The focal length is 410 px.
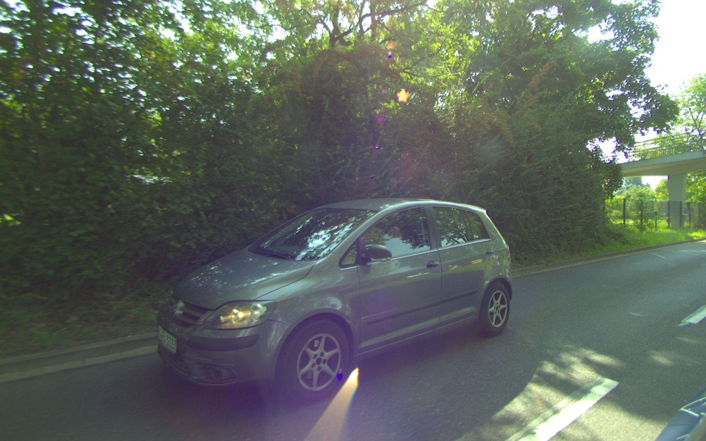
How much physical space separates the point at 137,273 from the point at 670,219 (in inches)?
1128

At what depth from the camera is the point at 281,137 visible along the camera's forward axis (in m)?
6.47

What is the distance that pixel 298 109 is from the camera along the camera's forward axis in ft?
20.8

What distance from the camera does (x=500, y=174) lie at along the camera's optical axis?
9402 millimetres

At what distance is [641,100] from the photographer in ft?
50.4

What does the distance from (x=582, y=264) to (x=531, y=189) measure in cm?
226

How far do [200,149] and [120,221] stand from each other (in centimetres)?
131

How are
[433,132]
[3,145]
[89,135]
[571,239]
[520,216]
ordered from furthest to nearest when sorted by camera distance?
[571,239] > [520,216] > [433,132] > [89,135] > [3,145]

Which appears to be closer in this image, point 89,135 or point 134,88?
point 89,135

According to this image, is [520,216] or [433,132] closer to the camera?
[433,132]

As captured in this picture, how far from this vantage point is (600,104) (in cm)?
1468

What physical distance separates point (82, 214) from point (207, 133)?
1948mm

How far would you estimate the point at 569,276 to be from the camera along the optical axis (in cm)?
881

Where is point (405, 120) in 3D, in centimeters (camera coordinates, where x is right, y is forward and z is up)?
(102, 773, 183)

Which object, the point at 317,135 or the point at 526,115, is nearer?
the point at 317,135

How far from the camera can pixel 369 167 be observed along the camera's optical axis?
23.9 ft

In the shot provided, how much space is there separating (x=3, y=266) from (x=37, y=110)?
168 centimetres

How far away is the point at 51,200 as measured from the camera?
454 cm

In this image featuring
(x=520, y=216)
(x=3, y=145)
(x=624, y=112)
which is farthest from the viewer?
(x=624, y=112)

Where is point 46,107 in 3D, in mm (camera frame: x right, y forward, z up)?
(-3455, 4687, 1233)

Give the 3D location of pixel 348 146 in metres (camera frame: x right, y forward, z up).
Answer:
(-0.07, 6.77, 1.18)

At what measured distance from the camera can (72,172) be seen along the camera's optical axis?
4.71 m

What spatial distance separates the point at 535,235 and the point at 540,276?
2.15 meters
